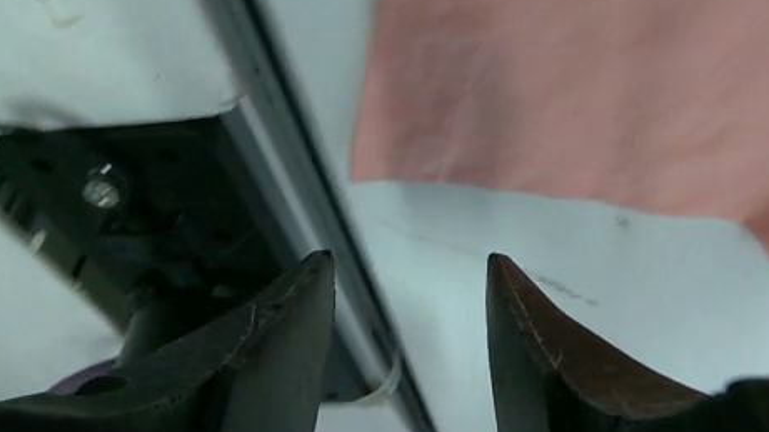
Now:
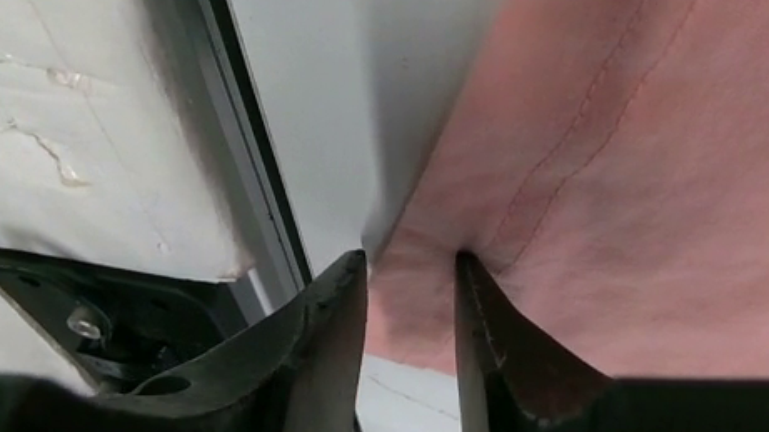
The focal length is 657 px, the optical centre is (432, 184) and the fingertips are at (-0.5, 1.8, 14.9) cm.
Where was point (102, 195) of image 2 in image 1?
[93, 28]
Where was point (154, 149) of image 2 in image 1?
out of view
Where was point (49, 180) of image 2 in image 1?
[41, 28]
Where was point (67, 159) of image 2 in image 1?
out of view
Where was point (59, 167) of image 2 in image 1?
[49, 8]
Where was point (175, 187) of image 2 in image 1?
out of view
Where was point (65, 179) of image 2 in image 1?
[57, 21]
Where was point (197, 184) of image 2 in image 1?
out of view
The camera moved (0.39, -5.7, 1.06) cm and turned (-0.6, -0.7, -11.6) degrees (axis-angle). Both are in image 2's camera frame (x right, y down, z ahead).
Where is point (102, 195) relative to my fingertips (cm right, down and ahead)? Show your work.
Same point in image 1: (93, 28)
Lens distortion: small
Corrected for the turn = (93, 28) rotated by (0.6, 0.7, 11.6) degrees = (141, -42)
Shift in y = -42 - 195 = -237 px
Pixels from centre = -42 - 184 = -226 px
Depth = (focal length * move down - pixels from centre * move ahead) / shift = (657 * (-5.7) - (-226) * 1.06) / (-237) = (-3744.9 - (-239.56)) / (-237) = -3505.34 / (-237) = 14.8 cm
Right of the camera = (x - centre x) * depth / focal length = (102 - 432) * 14.8 / 657 = -7.4 cm
Down from the camera = (y - centre y) * depth / focal length = (195 - 184) * 14.8 / 657 = 0.2 cm
Offset = (right, down, depth) - fingertips = (-7.4, 0.2, 14.8) - (-0.5, 1.8, 14.9) = (-6.9, -1.6, -0.1) cm
Between the fingers? no
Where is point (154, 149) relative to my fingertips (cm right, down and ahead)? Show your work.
Same point in image 1: out of view, so can't triangulate
Depth ~ 13.1 cm
Right of the camera = (x - centre x) * depth / focal length = (154 - 432) * 13.1 / 657 = -5.5 cm
Down from the camera = (y - centre y) * depth / focal length = (149 - 184) * 13.1 / 657 = -0.7 cm
Offset = (right, down, depth) - fingertips = (-5.5, -0.7, 13.1) - (-0.5, 1.8, 14.9) = (-5.0, -2.5, -1.8) cm
Between the fingers? no
